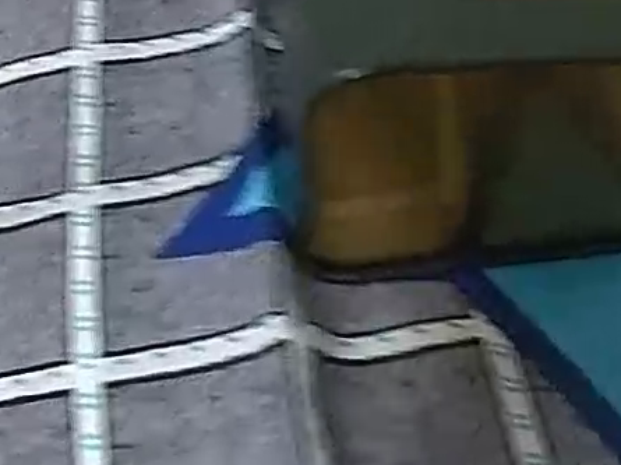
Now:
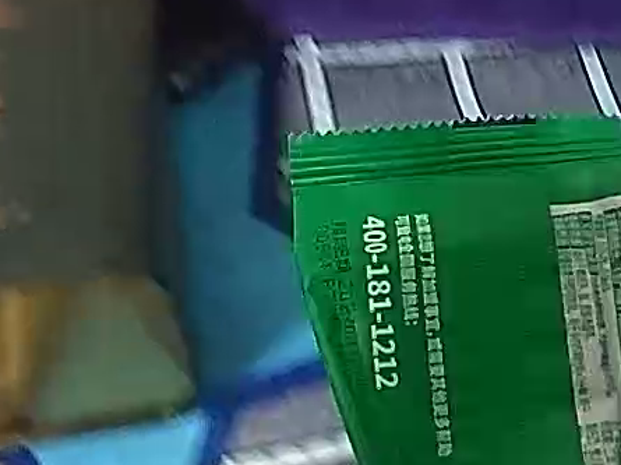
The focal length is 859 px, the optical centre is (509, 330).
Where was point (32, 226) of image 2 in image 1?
out of view
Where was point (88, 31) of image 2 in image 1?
out of view
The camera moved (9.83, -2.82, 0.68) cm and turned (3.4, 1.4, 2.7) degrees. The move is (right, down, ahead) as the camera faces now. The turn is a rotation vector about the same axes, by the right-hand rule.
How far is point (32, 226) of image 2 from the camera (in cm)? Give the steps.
In image 1: out of view, so can't triangulate
Estimated depth ~ 12.7 cm
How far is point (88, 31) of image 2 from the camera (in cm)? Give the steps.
In image 1: out of view, so can't triangulate
Estimated depth ~ 15.0 cm
